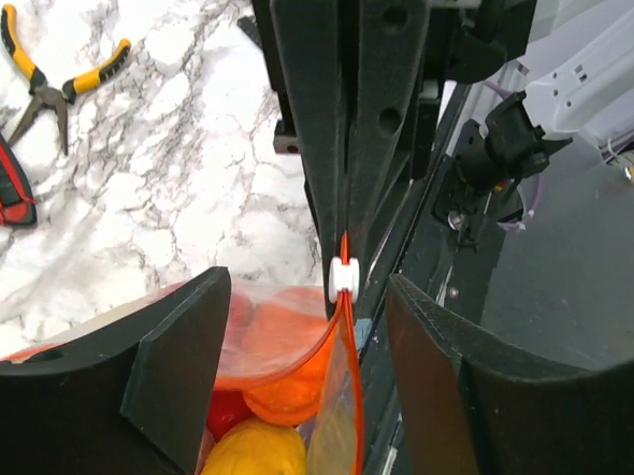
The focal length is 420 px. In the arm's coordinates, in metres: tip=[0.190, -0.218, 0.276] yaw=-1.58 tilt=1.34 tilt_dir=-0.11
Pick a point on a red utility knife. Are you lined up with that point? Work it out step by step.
Red utility knife: pixel (4, 202)
Spot straight below the gripper: (201, 372)
Offset right in the image ≈ -0.174 m
Offset up in the image ≈ 0.119 m
Image right, in the arm's axes = (cos(yaw), sin(yaw)) = (cos(-1.58), sin(-1.58)) = (-0.009, -1.000)
Image up, in the arm's axes = (-sin(yaw), cos(yaw)) = (1.000, -0.009)
Move = offset right × image right + offset up × image up = -0.174 × (-0.009, -1.000) + 0.119 × (1.000, -0.009) = (0.121, 0.173) m
Target = tip + move = (0.190, -0.218) + (0.121, 0.173) = (0.311, -0.045) m
Length of the move = √(0.121² + 0.173²) = 0.211 m
Lined up (within 0.02 m)? 0.211 ≥ 0.02, so no
